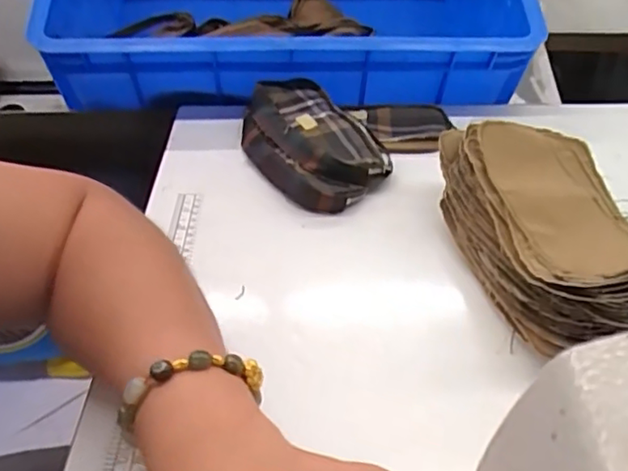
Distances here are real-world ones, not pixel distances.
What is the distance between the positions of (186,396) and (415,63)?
47.4 centimetres

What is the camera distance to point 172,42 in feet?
1.960

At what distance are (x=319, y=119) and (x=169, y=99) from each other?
0.185 meters

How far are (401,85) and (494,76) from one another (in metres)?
0.099

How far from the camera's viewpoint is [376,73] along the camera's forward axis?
0.649 m

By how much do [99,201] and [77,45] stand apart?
0.285 meters

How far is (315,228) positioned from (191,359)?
0.226m

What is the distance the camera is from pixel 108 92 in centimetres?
65.3

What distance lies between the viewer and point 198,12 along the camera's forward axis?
2.794 feet

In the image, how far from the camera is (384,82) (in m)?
0.666

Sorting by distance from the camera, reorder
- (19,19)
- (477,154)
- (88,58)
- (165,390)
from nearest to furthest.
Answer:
(165,390) < (477,154) < (88,58) < (19,19)

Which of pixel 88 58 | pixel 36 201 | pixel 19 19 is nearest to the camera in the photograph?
pixel 36 201

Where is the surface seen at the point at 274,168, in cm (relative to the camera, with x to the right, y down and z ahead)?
(-3.5, -6.0, 54.4)

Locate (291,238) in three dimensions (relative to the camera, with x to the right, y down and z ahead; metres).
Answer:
(-0.018, 0.002, 0.496)

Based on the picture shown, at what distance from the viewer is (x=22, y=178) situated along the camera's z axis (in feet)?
1.176

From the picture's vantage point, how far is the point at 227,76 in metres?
0.637

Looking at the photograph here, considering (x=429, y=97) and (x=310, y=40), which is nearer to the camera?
(x=310, y=40)

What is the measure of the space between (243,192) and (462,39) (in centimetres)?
26.9

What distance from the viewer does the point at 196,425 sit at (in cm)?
26.8

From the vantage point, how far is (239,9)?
2.853ft

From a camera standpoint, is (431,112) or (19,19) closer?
(431,112)

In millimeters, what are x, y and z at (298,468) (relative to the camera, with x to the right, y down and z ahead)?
(-6, 95, 248)

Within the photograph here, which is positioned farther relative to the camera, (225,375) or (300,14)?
(300,14)
